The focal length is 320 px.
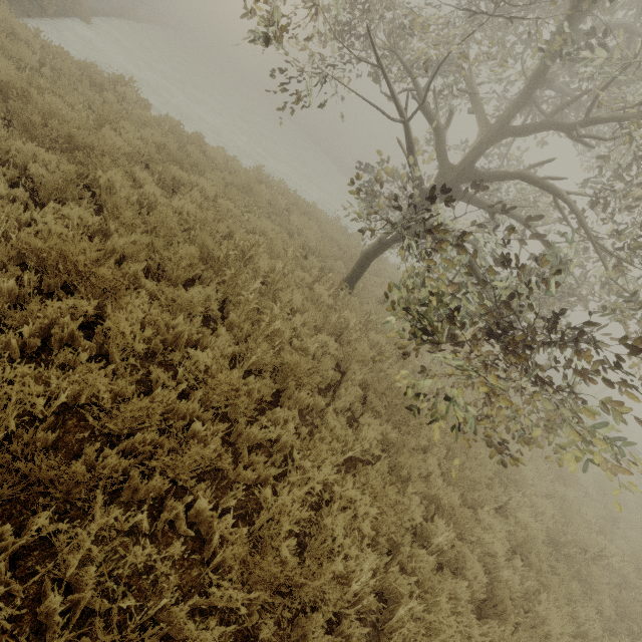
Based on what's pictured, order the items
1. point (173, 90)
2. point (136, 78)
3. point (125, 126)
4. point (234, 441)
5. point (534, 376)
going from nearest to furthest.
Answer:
point (234, 441) < point (534, 376) < point (125, 126) < point (136, 78) < point (173, 90)

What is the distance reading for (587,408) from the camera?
377cm

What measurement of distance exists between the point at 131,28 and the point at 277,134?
554 inches

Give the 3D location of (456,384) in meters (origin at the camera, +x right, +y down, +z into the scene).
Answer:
(1.79, 0.84, 4.22)

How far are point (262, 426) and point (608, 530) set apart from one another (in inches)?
368

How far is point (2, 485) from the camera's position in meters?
2.46

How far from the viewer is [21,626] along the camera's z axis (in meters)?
2.05

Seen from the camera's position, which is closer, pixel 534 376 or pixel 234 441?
pixel 234 441

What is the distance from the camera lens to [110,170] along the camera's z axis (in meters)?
5.50

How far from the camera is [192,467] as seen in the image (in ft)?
9.55

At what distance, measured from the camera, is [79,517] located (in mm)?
2596

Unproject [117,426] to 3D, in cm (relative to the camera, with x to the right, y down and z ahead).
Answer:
(-191, 99, 301)

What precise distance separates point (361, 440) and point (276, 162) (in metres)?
20.8

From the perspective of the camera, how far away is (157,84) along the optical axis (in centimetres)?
1666

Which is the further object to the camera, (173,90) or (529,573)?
(173,90)

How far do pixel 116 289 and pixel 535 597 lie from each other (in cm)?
735

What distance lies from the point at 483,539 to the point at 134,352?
6.03m

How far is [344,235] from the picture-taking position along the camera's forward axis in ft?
46.9

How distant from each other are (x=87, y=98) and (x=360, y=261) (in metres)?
7.84

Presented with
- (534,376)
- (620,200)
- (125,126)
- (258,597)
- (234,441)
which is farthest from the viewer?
(125,126)

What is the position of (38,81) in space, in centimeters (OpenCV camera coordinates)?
(-616, -522, 701)

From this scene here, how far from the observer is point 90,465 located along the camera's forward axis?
108 inches

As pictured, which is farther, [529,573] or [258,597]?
[529,573]
